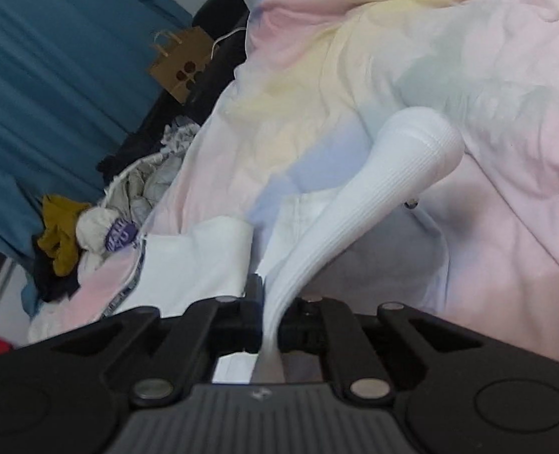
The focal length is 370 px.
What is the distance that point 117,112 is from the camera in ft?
5.035

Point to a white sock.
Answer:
(387,184)

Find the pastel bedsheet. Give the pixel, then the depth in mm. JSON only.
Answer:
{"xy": [532, 59], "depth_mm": 213}

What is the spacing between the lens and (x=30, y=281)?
1.225 meters

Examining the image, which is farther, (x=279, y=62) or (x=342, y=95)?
(x=279, y=62)

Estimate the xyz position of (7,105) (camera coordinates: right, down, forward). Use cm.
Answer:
(-117.6, -50.3, 122.4)

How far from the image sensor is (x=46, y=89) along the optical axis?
132.8 centimetres

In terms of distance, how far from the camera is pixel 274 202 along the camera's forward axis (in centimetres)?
39.7

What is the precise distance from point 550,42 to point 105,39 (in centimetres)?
179.1

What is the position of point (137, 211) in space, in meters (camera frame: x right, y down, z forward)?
(-0.430, -0.042, 1.069)

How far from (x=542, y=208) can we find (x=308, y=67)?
0.379 meters

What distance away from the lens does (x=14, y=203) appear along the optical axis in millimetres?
1240

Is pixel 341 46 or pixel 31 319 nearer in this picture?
pixel 341 46

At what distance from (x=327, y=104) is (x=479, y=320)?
296mm

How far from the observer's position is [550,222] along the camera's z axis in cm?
17.7

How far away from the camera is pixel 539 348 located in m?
0.159

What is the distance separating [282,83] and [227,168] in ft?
0.487

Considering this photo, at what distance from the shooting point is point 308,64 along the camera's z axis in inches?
18.99

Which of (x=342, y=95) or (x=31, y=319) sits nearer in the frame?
(x=342, y=95)
